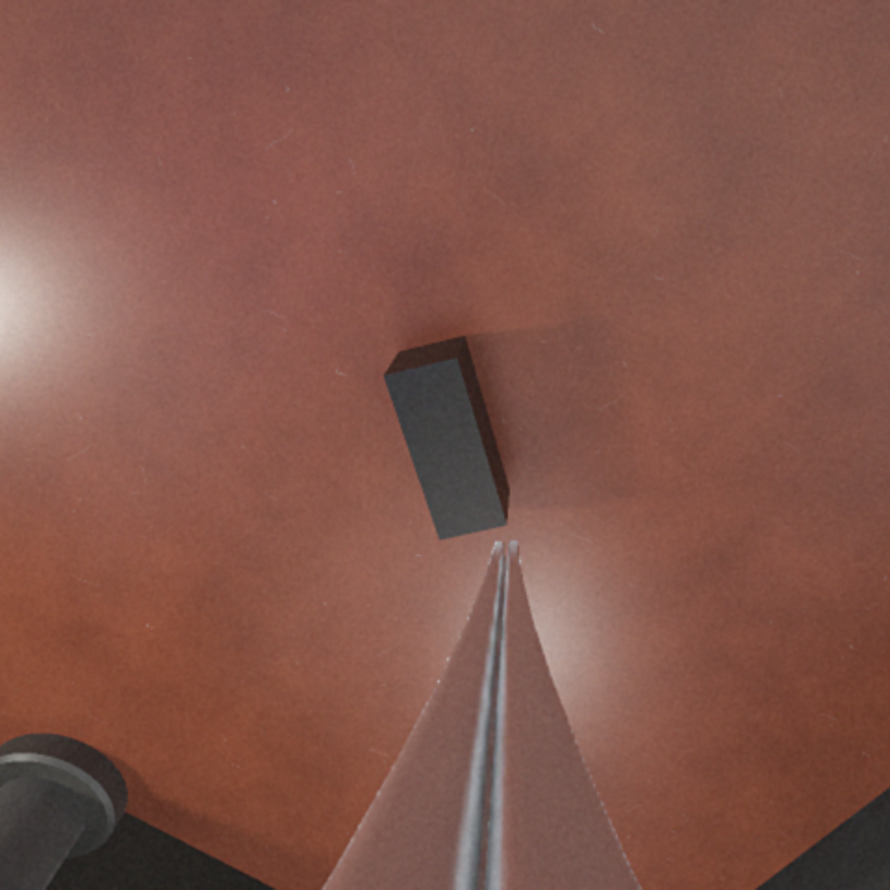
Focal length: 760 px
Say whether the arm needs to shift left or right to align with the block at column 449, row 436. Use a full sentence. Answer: To grasp the block at column 449, row 436, the jaws have to slide left.
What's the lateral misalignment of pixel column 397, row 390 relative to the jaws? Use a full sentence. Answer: The arm's lateral step to align the jaws with pixel column 397, row 390 is 5.8 centimetres left.
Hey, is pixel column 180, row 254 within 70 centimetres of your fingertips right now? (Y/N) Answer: Y
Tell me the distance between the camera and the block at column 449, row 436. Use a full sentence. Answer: The distance between the lens and the block at column 449, row 436 is 35.9 centimetres.
